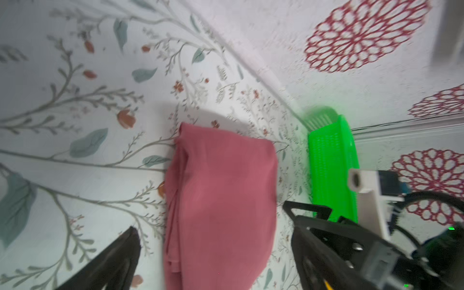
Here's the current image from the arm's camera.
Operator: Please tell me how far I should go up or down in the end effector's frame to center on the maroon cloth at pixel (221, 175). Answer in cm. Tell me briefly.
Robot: You'd move 2.3 centimeters down.
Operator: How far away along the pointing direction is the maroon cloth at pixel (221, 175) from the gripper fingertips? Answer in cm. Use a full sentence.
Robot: The gripper's remaining advance to be level with the maroon cloth is 8.4 centimeters.
